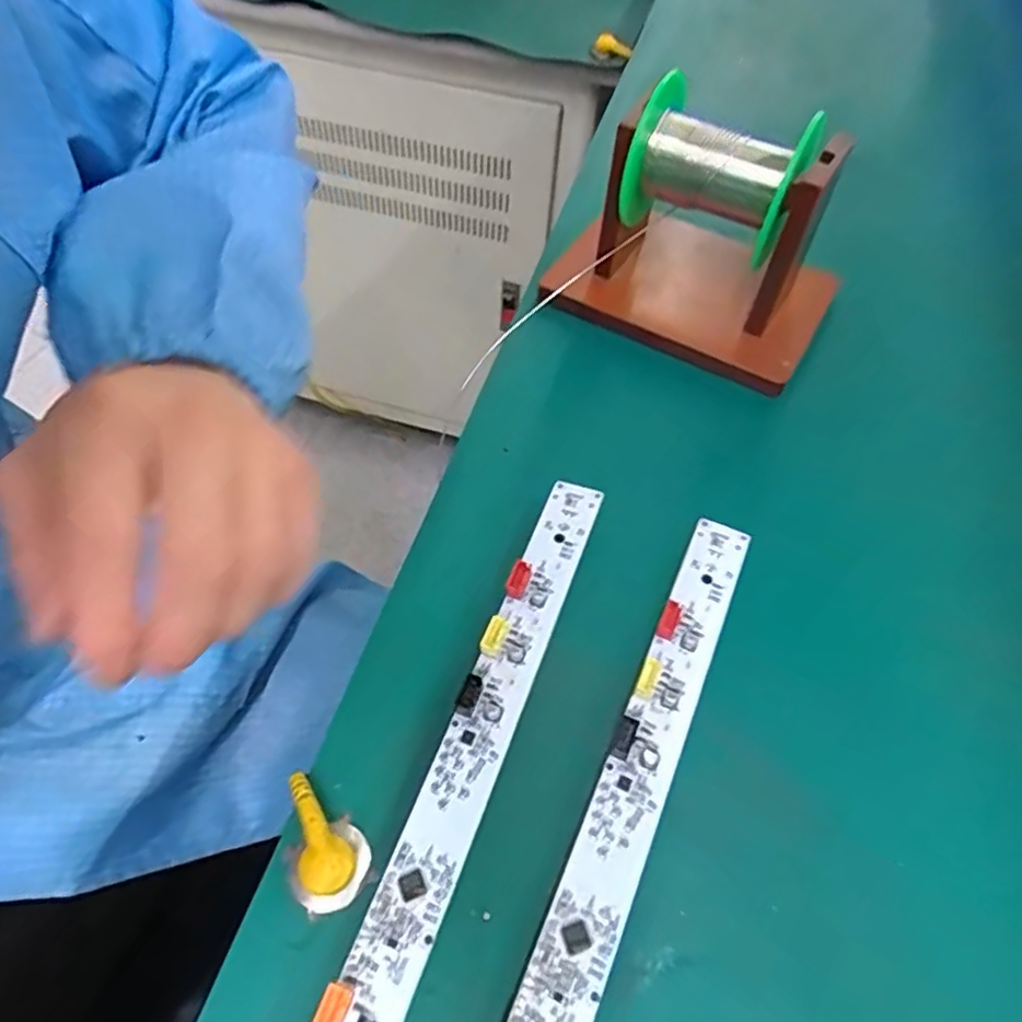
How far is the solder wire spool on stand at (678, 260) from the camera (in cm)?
34.1
